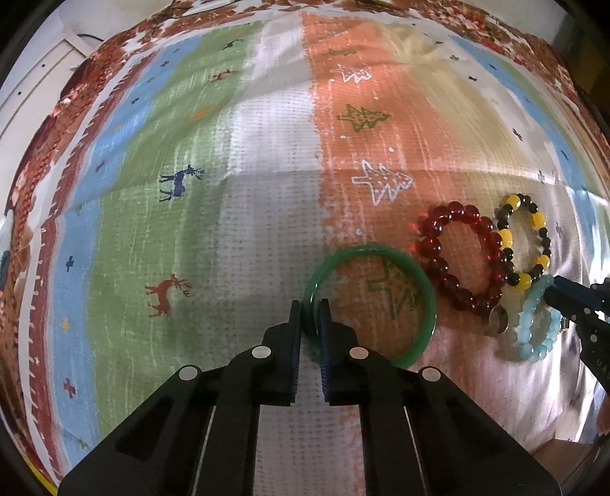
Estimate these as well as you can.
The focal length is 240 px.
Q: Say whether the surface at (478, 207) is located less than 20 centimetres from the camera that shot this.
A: Yes
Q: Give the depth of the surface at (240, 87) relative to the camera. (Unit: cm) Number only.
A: 18.0
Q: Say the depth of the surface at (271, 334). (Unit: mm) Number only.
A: 91
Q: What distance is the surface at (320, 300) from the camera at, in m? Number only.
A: 0.117
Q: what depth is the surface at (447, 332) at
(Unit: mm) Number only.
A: 111
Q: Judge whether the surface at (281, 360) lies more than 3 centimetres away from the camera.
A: Yes
